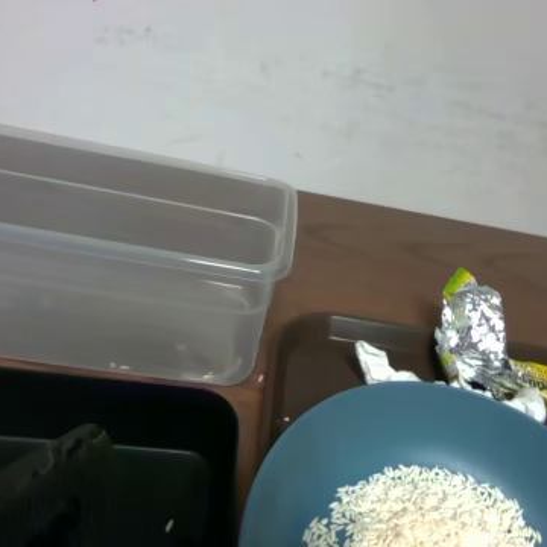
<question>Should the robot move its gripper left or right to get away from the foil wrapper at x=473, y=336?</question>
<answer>left</answer>
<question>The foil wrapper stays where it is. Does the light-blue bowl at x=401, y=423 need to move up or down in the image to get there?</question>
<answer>up</answer>
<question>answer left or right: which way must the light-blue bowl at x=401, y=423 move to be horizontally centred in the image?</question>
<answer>left</answer>
